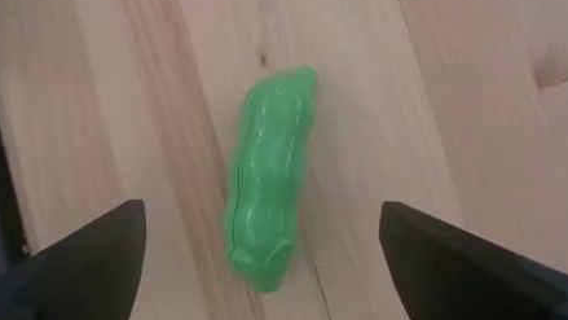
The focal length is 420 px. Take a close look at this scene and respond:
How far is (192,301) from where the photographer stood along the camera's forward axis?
0.598 feet

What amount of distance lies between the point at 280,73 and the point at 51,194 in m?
0.117

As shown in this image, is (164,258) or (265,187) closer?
(265,187)

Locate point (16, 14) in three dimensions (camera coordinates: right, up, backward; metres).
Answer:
(-0.127, 0.069, -0.182)

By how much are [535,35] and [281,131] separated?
0.124 m

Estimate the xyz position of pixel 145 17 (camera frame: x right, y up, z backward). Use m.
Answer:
(-0.064, 0.066, -0.185)

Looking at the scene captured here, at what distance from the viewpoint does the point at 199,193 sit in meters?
0.184

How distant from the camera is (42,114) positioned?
182mm

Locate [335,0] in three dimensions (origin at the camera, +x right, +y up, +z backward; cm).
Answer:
(2.3, 7.2, -19.0)

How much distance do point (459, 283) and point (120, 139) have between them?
0.152 metres

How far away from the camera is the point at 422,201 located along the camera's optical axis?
189 millimetres

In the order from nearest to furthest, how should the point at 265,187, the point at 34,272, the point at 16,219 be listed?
the point at 34,272 < the point at 265,187 < the point at 16,219

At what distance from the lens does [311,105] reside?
0.169 metres

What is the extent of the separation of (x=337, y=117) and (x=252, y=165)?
0.051m

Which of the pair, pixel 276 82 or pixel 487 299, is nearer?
pixel 487 299

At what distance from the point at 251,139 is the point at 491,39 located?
117mm

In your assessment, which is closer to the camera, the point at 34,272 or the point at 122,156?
the point at 34,272

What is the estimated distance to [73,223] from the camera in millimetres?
181

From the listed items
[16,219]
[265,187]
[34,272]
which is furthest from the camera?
[16,219]

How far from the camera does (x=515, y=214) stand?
192 mm

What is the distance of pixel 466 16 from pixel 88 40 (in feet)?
0.562

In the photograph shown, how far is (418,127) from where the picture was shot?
19.1cm

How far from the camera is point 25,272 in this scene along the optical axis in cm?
6.0
